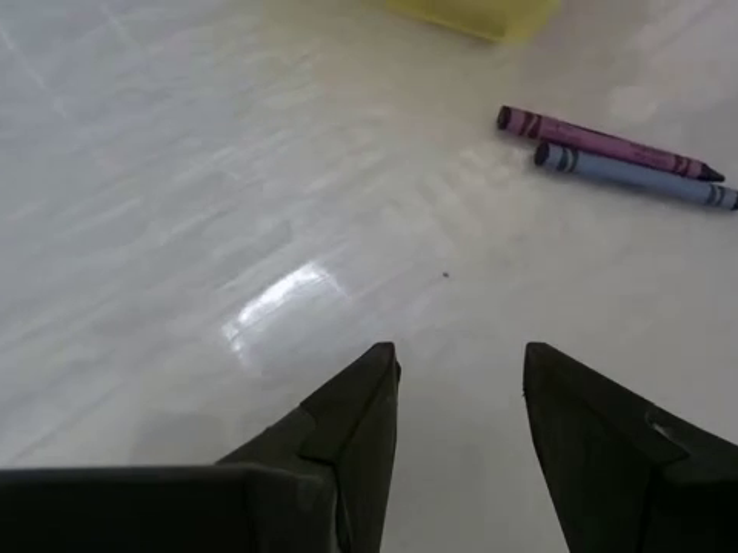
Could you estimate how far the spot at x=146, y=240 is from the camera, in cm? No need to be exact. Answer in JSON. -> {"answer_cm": 15}
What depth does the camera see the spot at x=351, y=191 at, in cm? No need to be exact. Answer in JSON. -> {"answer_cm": 17}
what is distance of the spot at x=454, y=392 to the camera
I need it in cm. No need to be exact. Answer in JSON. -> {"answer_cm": 15}
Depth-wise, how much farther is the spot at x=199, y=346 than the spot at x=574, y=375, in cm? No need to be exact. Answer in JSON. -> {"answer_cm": 6}
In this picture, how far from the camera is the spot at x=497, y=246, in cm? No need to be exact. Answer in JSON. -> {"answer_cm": 17}
